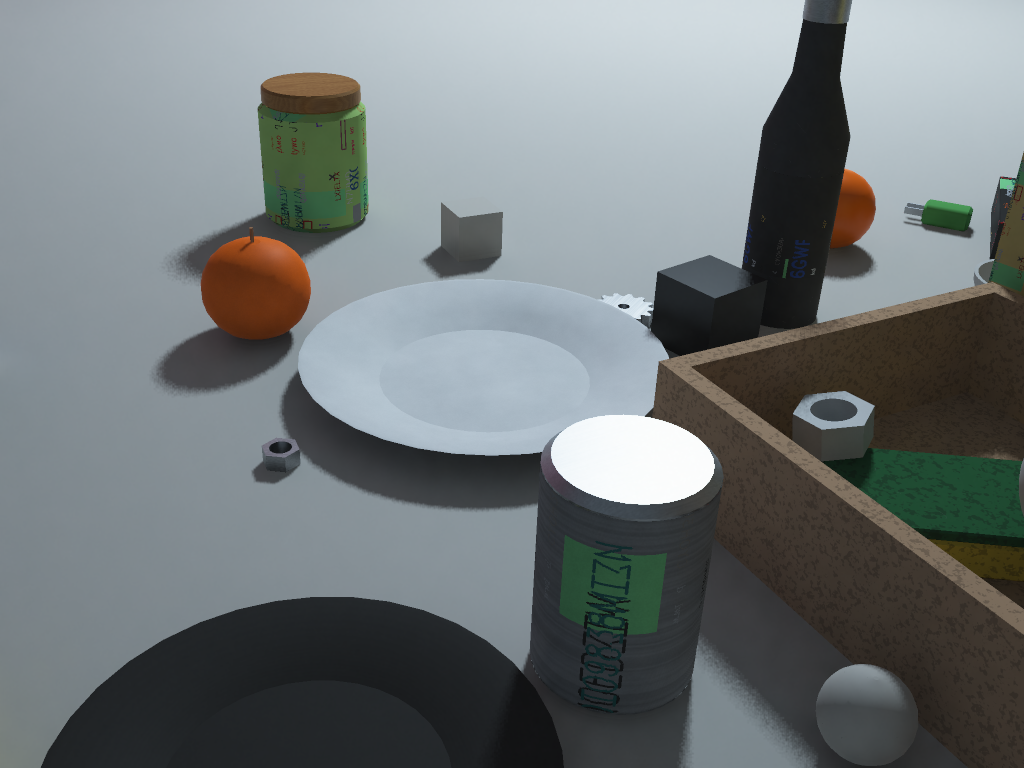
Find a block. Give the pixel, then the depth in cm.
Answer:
(706, 305), 72.4 cm

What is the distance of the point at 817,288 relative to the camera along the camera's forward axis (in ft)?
2.611

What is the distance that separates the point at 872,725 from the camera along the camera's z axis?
0.425 metres

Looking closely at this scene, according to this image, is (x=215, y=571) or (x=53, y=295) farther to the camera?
(x=53, y=295)

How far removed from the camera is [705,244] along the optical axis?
3.088 feet

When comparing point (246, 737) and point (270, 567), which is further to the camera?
point (270, 567)

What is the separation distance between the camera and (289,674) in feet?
1.551

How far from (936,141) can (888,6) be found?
879 millimetres

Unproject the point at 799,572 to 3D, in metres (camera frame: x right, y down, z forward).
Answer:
(0.137, 0.090, 0.519)

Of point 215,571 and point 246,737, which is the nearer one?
point 246,737

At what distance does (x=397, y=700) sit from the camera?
0.464 m

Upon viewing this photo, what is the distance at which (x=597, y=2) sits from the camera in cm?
192.3

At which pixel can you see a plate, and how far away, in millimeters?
[479, 364], 729 millimeters

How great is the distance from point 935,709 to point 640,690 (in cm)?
12.4

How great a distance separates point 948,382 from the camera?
70.6 centimetres

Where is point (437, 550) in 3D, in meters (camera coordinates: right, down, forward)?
(-0.038, 0.086, 0.560)

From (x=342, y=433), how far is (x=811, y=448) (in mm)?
272

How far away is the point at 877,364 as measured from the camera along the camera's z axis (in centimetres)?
66.2

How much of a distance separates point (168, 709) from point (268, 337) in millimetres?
340
